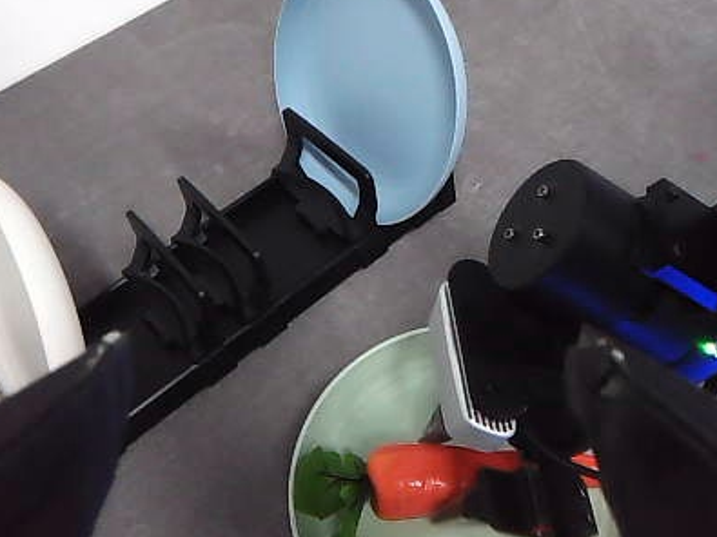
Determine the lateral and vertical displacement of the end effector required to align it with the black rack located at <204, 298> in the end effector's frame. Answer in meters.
0.098 m left, 0.184 m down

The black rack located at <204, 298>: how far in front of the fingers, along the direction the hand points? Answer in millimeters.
roughly 369 mm

